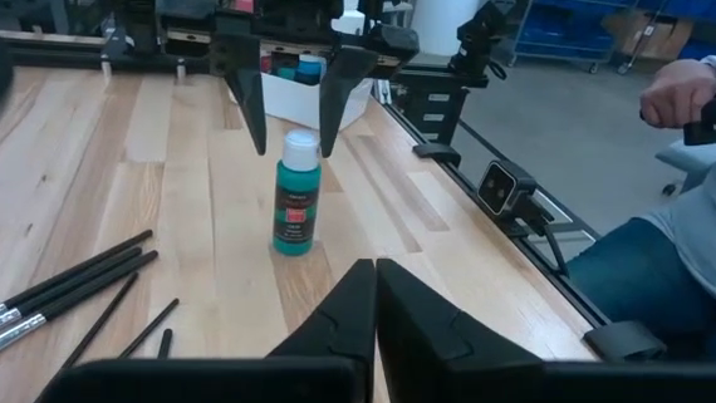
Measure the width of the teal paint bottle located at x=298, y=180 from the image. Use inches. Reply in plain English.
A grasp on the teal paint bottle located at x=298, y=180 requires a jaw opening of about 1.2 inches.

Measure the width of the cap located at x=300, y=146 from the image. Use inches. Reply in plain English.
A grasp on the cap located at x=300, y=146 requires a jaw opening of about 0.9 inches.

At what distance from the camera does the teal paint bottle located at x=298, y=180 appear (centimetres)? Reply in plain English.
The distance between the lens and the teal paint bottle located at x=298, y=180 is 29.4 centimetres.

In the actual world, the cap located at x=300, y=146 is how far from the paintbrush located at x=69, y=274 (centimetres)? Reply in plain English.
In the real scene, the cap located at x=300, y=146 and the paintbrush located at x=69, y=274 are separated by 18.4 centimetres, point to point.

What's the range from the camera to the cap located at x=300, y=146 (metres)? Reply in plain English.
The estimated depth of the cap located at x=300, y=146 from the camera is 0.285 metres.

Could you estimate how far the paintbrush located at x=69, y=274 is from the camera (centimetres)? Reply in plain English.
Relative to the camera, the paintbrush located at x=69, y=274 sits at a depth of 28.1 centimetres.

